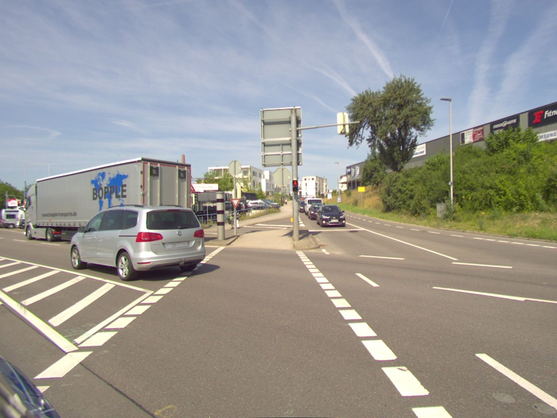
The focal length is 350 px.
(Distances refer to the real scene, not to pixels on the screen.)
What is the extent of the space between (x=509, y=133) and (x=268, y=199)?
54738mm

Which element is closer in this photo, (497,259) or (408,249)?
(497,259)

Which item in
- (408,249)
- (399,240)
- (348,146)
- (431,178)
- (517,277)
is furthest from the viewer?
(348,146)

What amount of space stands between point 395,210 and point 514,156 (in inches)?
423

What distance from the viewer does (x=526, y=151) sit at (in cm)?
2360

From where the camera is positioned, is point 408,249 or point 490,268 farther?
point 408,249

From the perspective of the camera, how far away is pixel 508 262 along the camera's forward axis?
32.3ft

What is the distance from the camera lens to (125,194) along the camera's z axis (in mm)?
16269

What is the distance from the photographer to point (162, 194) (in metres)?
15.2

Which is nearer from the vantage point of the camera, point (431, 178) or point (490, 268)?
point (490, 268)

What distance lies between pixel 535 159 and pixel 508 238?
11.3 metres

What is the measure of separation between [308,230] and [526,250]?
13.4 metres

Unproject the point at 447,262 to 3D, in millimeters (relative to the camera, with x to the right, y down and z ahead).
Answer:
(5037, 1543, 10139)

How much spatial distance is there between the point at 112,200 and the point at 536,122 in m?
47.9

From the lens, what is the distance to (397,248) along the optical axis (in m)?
13.4

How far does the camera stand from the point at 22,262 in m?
12.1

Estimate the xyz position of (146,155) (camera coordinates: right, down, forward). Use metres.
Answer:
(-5.51, -2.18, 14.81)

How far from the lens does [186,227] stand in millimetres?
7570

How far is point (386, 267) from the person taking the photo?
9.41m

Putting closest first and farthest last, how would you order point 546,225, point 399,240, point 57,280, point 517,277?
point 517,277
point 57,280
point 399,240
point 546,225

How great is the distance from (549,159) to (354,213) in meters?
22.4

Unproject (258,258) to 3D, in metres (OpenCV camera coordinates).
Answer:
(-0.67, 1.66, 12.10)

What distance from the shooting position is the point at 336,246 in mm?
14929
